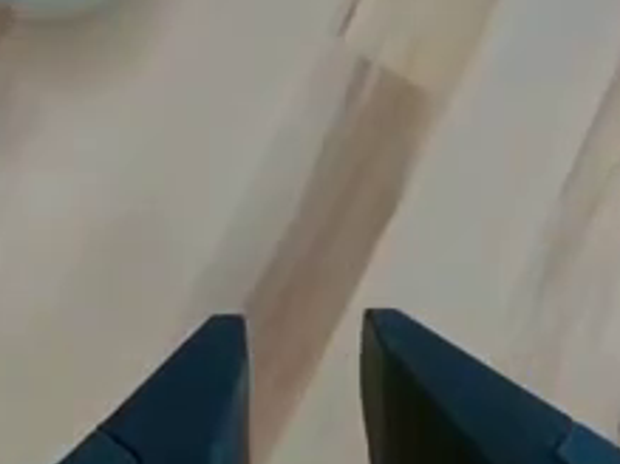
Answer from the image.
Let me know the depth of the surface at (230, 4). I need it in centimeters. About 30.1 cm.
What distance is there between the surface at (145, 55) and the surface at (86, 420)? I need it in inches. About 4.6 in.
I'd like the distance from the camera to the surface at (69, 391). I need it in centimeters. About 28.1 cm.
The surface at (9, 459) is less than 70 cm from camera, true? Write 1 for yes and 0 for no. 1
